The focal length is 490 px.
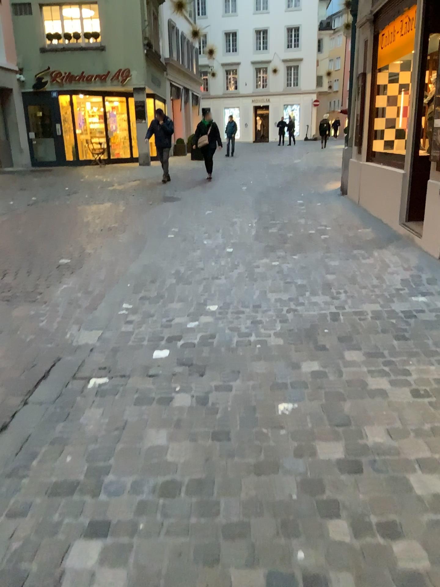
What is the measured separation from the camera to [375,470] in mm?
1824

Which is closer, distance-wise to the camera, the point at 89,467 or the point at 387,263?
the point at 89,467

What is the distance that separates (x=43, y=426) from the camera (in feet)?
7.41

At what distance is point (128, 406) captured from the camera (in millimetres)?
2393

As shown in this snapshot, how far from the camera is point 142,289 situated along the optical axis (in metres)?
4.17

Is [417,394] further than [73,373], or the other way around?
[73,373]

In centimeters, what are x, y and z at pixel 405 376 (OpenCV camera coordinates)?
(95, 45, 247)

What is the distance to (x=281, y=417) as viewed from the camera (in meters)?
2.20

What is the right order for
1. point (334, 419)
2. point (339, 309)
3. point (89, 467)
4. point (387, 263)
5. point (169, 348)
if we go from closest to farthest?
point (89, 467)
point (334, 419)
point (169, 348)
point (339, 309)
point (387, 263)

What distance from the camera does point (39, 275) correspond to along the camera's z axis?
4.57m

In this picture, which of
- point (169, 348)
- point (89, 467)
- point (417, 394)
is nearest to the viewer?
point (89, 467)

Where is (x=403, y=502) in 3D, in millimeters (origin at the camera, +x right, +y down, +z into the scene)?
(633, 738, 1671)

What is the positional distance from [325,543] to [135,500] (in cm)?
68

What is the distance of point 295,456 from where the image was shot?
1.94 meters

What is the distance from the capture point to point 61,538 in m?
1.61

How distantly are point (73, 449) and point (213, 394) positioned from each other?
72 cm

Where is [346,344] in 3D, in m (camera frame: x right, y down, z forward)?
(0.76, 0.34, 2.90)

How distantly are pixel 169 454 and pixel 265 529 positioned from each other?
557 mm

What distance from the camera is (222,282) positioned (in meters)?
4.23

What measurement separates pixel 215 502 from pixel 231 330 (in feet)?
5.24

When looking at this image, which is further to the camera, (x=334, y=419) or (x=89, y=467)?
(x=334, y=419)

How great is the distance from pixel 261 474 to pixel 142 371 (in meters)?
1.10

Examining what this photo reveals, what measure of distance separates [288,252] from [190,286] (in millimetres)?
1294
